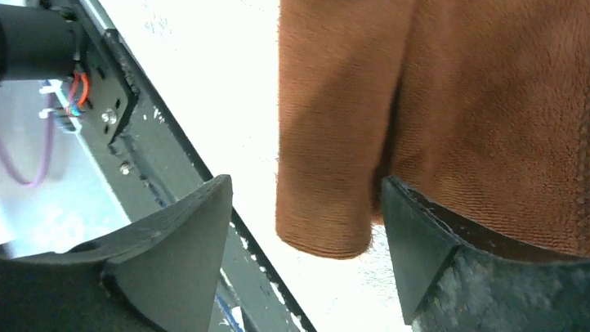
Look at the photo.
Input: Distance of the rust-brown towel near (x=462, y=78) from the gripper fingertips?
Output: 3.1in
